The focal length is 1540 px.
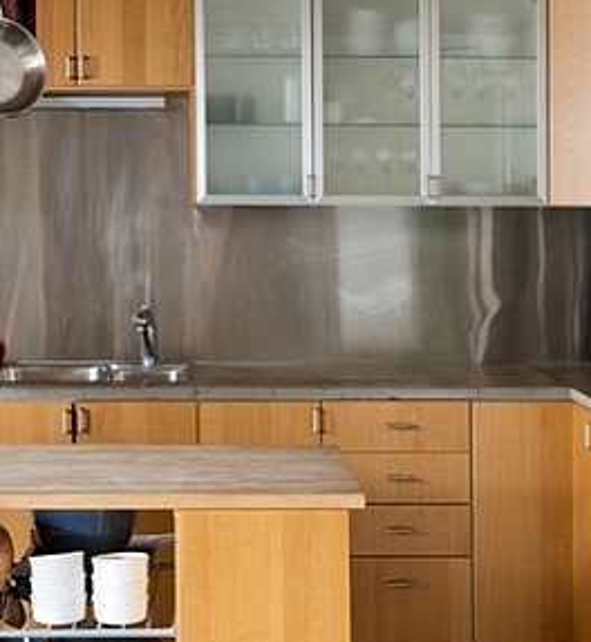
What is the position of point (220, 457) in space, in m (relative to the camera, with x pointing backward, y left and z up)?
(-3.42, 0.17, -0.30)

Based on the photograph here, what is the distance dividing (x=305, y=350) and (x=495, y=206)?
0.84 metres

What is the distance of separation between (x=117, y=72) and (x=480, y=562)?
6.48 feet

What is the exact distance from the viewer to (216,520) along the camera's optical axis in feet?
9.91

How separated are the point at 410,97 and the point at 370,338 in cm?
92

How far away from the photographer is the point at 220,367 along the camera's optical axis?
5372 mm

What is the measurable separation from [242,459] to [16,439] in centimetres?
161

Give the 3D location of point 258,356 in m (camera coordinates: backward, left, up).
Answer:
(-5.54, 0.13, -0.13)

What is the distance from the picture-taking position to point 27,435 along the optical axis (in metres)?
4.82

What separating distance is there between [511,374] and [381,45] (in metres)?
1.17

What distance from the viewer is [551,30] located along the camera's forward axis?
16.8ft

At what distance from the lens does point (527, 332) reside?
556 centimetres

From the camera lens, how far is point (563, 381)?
4948mm

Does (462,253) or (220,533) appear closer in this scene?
(220,533)

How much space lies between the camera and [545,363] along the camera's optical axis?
5.55 m

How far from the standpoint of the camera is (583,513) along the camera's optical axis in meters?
4.72

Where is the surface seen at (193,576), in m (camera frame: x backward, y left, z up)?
(-3.03, 0.20, -0.50)

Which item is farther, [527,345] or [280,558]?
[527,345]

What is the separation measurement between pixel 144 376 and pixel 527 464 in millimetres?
1297

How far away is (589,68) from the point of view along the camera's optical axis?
5055mm
